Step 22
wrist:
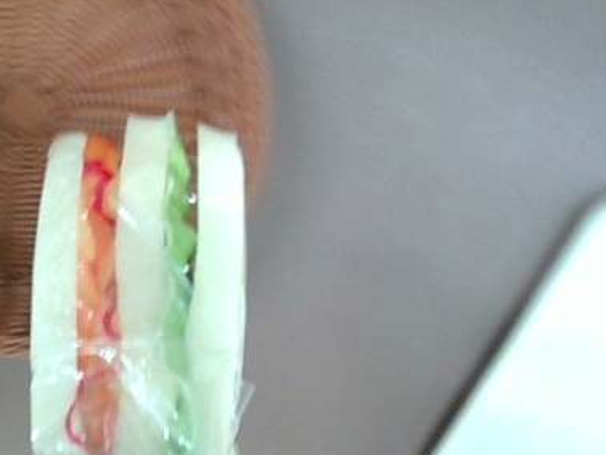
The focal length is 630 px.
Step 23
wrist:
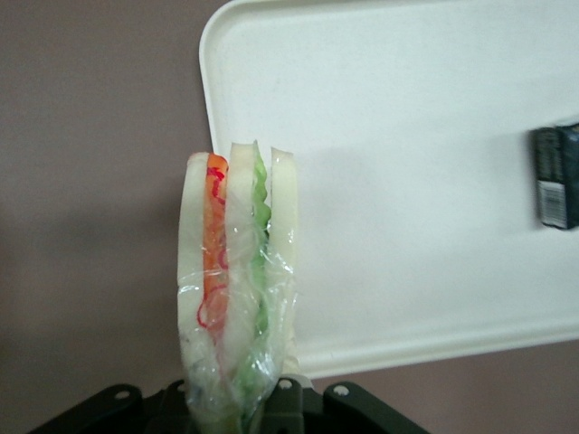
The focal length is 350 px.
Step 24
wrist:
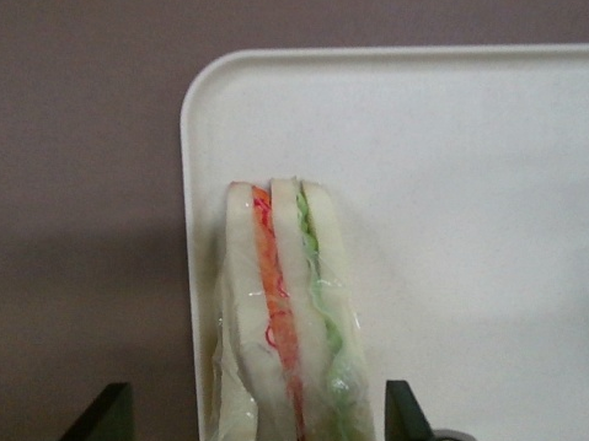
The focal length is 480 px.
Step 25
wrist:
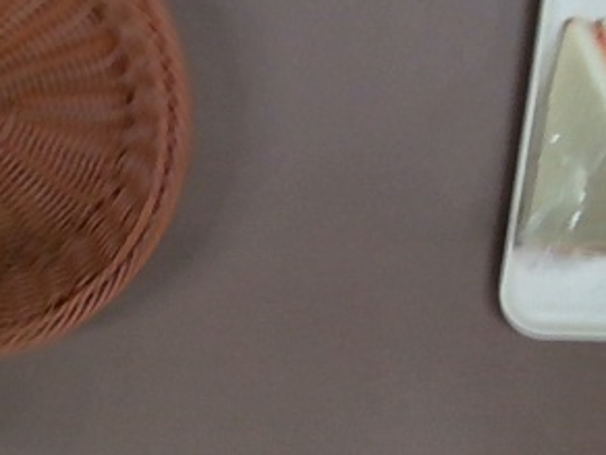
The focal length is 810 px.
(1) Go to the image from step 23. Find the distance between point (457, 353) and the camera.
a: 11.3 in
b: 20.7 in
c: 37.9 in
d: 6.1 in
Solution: a
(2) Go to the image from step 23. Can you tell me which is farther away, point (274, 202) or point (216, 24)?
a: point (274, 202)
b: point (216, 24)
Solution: b
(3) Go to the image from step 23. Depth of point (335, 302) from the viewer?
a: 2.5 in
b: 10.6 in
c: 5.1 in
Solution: b
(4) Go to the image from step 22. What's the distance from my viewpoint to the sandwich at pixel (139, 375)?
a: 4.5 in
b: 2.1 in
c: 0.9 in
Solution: a
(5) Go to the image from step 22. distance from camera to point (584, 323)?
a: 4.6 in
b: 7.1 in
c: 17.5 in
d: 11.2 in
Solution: c
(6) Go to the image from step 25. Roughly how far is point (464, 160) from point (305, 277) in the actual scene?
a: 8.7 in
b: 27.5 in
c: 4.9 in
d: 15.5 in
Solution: c
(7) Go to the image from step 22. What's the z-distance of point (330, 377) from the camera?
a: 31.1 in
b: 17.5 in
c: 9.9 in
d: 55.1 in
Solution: b
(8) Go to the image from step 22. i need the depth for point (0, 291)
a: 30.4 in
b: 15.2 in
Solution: b
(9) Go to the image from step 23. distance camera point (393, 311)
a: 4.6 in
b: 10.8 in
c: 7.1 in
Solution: b
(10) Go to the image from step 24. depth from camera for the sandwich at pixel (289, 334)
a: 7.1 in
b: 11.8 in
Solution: a
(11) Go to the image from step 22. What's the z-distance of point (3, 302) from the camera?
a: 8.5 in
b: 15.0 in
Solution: b
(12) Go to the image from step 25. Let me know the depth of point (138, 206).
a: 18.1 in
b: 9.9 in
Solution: a
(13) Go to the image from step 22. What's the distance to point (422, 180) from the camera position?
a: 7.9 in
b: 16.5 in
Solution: b
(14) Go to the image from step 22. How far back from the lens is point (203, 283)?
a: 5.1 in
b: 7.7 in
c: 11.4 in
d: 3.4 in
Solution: a
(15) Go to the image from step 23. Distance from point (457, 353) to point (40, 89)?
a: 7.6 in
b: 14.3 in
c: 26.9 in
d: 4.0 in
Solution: b
